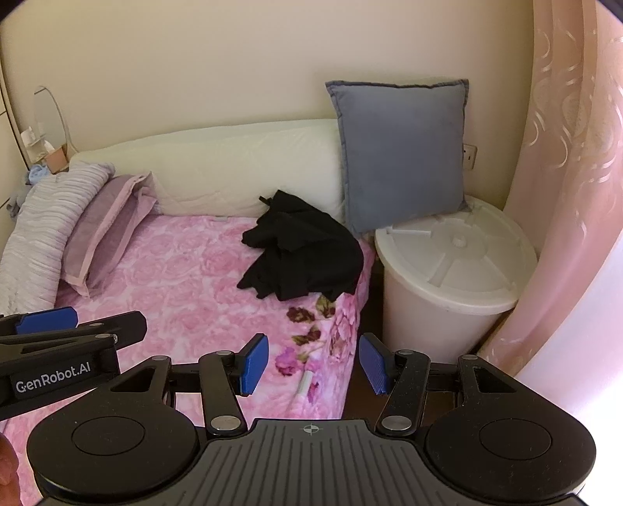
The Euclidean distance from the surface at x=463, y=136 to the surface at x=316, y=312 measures 68.0 centimeters.
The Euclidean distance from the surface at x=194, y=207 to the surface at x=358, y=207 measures 54.2 centimeters.
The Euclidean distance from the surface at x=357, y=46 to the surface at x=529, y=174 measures 59.6 centimeters.
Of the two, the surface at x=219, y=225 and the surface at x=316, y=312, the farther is the surface at x=219, y=225.
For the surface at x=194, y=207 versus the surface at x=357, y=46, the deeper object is the surface at x=194, y=207.
